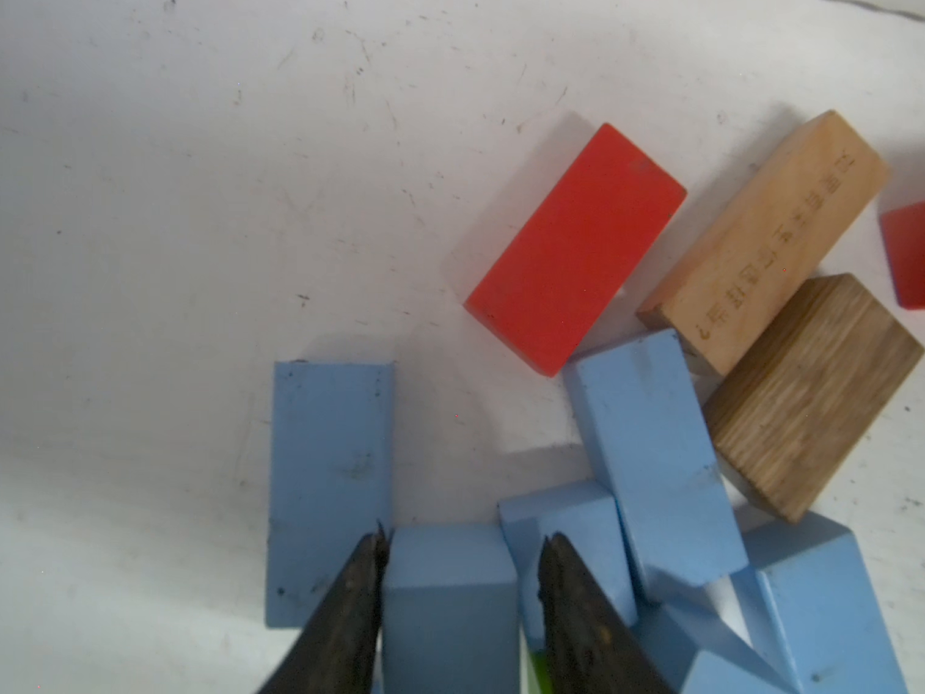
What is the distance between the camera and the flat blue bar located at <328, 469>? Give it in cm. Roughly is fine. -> 10 centimeters
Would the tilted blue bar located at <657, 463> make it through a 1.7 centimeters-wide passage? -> no
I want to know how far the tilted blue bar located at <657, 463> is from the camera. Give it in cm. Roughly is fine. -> 11 centimeters
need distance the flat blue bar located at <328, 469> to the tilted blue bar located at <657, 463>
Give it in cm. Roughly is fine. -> 8 centimeters
